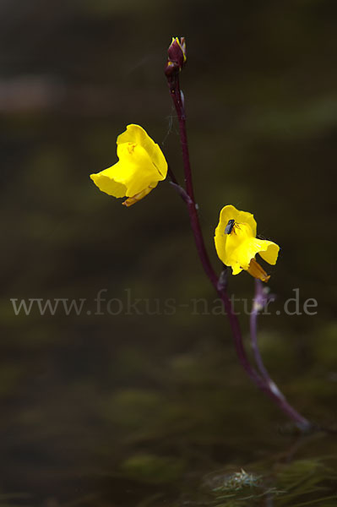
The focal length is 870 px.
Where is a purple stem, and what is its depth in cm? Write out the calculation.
Position in the image: (211, 270)
Opposite edges: (168, 80), (300, 427)
Apparent size = sqrt((300 - 168)**2 + (427 - 80)**2) = 371 px
Physical size ~ 10.1 cm
Distance = focal length * physical size / apparent size = 870 * 10.1 / 371 = 23.7 cm
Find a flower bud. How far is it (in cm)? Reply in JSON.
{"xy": [176, 56], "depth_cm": 20.6}
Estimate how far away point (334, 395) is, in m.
0.261
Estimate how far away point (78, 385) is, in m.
0.288
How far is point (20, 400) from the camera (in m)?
0.281
